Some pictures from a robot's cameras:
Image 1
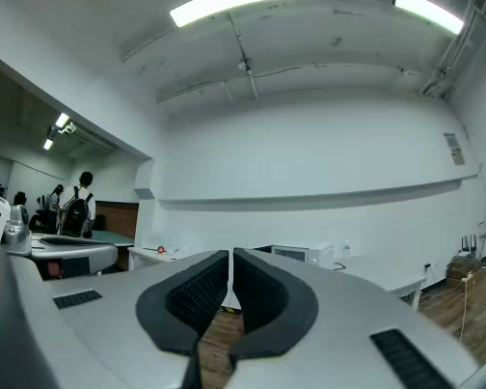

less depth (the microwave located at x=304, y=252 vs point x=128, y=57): The microwave located at x=304, y=252
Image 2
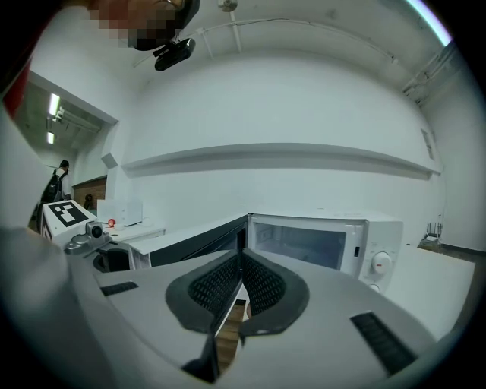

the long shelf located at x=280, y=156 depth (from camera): 3.1 ft
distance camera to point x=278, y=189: 3.0 ft
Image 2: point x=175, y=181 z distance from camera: 3.5 ft
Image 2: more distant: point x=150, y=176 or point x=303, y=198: Point x=150, y=176
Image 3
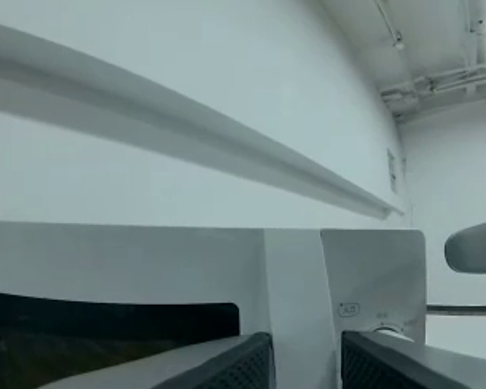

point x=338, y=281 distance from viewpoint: 0.4 ft
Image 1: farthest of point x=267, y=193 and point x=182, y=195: Point x=182, y=195
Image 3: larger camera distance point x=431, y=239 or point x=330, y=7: Point x=431, y=239
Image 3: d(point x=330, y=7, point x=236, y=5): 4.5 ft
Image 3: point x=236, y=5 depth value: 3.3 ft
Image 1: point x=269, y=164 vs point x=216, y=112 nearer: Point x=269, y=164
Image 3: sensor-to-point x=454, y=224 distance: 8.0 ft
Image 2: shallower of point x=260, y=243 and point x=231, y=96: Point x=260, y=243
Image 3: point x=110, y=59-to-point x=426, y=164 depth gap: 7.4 ft
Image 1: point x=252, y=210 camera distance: 6.0 ft
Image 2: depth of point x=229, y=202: 3.2 ft
